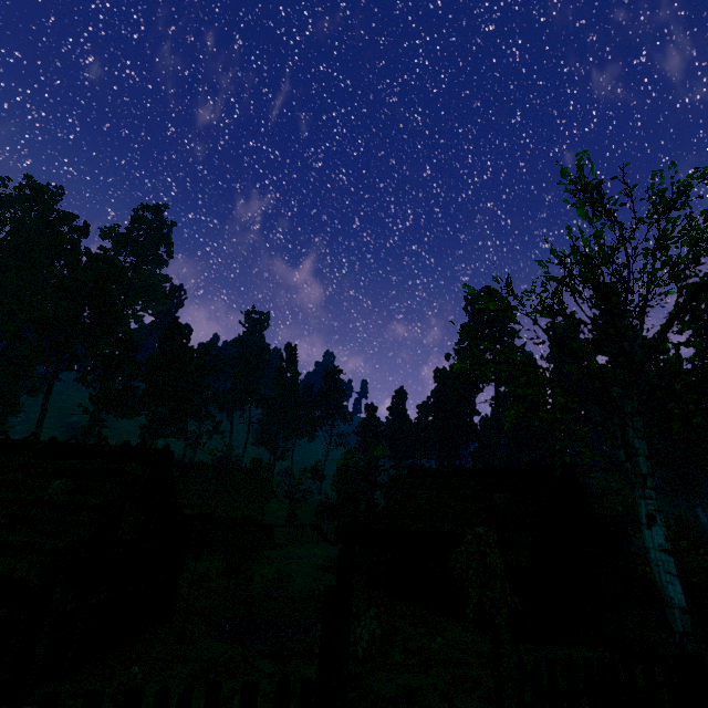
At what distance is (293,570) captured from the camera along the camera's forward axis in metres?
27.6

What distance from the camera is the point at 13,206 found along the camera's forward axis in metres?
64.9

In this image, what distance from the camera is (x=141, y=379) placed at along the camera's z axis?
58.2 meters

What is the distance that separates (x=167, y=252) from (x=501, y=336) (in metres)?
76.6

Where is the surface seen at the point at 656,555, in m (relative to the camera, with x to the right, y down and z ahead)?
(9.19, 6.13, 10.75)

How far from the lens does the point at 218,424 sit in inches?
2751

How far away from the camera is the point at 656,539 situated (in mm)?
10891

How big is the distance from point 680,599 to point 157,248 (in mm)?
89681

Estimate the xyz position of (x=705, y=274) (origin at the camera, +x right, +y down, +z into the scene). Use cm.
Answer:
(5845, -1316, 5891)

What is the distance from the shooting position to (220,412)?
7781 centimetres

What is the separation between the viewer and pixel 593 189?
1207 cm

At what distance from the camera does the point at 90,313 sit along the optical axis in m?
54.8

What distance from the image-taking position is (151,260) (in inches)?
3039

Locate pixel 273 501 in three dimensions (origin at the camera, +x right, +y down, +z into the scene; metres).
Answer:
(-15.17, 27.93, 66.94)
